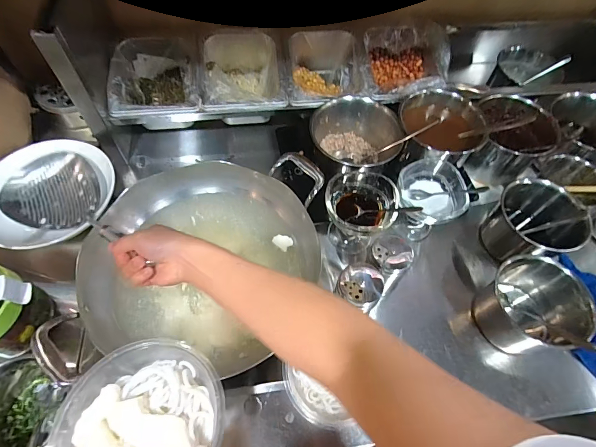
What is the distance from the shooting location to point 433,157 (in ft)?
2.079

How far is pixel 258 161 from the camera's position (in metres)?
0.730

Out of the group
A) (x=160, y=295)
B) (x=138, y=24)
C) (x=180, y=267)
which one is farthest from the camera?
(x=138, y=24)

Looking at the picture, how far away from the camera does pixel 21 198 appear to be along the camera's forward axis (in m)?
0.605

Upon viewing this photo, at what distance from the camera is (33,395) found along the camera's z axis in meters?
0.496

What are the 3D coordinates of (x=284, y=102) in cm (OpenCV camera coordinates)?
(-2.4, -22.7, 66.2)

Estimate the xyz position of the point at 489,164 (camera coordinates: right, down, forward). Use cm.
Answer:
(38.7, -11.9, 71.3)

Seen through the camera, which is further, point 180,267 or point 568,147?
point 568,147

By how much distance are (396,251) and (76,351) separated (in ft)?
1.661

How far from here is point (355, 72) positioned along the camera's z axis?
0.704 meters

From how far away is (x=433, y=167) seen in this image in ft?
2.105

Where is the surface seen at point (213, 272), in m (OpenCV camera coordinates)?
(-0.088, 0.051, 0.366)

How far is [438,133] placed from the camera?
67.8 cm

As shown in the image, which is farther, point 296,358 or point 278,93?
point 278,93

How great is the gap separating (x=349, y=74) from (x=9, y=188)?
663mm

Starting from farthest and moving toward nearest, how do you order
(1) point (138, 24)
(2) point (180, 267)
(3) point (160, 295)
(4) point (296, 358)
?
(1) point (138, 24) > (3) point (160, 295) > (2) point (180, 267) > (4) point (296, 358)

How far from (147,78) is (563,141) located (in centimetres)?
83.3

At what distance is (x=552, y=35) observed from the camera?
1.066m

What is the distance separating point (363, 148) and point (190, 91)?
0.352m

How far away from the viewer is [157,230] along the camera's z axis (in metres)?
0.394

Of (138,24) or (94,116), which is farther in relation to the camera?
(138,24)

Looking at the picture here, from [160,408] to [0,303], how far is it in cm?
27.9

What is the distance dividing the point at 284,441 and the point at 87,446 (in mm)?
258
